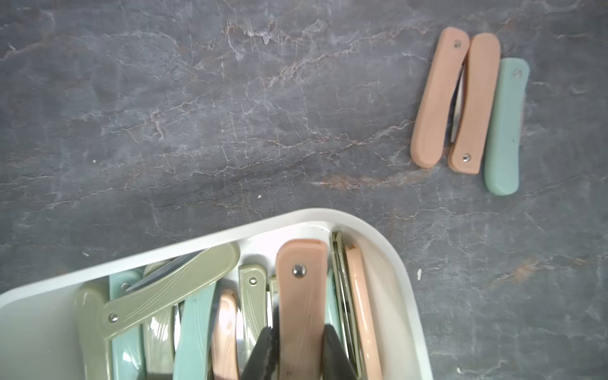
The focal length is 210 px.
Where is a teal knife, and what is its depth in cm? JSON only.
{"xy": [505, 132], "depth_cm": 16.4}
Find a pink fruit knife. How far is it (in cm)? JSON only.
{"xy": [301, 296], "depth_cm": 8.3}
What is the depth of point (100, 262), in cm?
17.6
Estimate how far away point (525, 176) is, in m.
0.174
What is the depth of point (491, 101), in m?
0.164
